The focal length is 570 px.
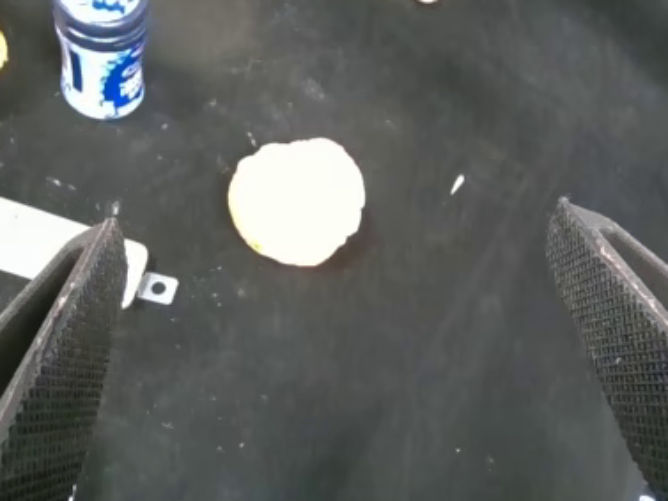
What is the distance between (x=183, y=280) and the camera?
1.043ft

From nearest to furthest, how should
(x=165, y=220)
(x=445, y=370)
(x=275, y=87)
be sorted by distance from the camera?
(x=165, y=220) → (x=445, y=370) → (x=275, y=87)

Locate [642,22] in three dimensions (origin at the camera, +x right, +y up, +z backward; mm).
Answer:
(297, 221, -574)

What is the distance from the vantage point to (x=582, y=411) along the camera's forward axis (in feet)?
1.235

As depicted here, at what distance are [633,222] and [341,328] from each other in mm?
267

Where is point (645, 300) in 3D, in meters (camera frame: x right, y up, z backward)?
(0.049, -0.008, -0.095)

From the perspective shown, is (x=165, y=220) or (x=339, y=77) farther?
(x=339, y=77)

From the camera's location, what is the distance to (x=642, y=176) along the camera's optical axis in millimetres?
486

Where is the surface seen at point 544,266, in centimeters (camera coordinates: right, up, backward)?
(14.7, -1.1, -41.3)

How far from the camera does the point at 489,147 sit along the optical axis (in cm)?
44.2

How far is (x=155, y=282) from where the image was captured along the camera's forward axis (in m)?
0.311

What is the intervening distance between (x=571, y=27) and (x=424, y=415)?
1.296 feet

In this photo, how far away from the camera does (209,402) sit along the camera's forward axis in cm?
29.6

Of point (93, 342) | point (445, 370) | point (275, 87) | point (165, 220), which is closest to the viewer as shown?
point (93, 342)

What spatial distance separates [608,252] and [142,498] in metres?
0.244

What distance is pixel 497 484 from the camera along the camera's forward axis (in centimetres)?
33.5

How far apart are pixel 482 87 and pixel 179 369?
324 millimetres

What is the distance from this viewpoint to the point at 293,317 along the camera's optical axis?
332 millimetres

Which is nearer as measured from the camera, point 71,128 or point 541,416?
point 71,128

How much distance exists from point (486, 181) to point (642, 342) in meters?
0.345

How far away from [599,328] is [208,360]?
23.4 cm

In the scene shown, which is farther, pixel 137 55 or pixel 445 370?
pixel 445 370

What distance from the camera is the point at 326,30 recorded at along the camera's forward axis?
0.437m
